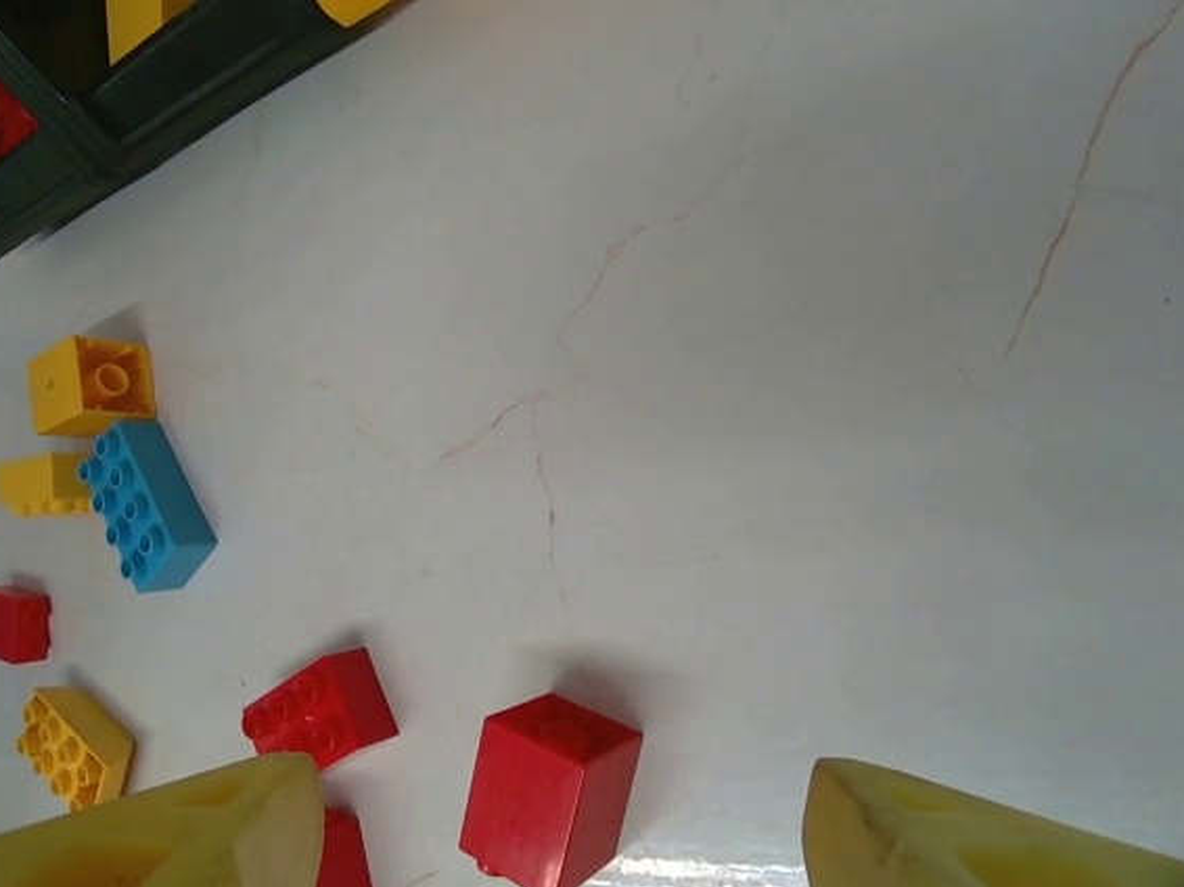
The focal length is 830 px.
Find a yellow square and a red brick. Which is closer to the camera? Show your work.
Yellow square: pixel (93, 385), depth ≈ 32.6 cm
Red brick: pixel (551, 795), depth ≈ 20.1 cm
Depths: 20.1 < 32.6
Closer to the camera: red brick
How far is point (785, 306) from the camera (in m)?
0.20
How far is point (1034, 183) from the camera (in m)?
0.17
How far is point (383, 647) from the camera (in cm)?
27.4
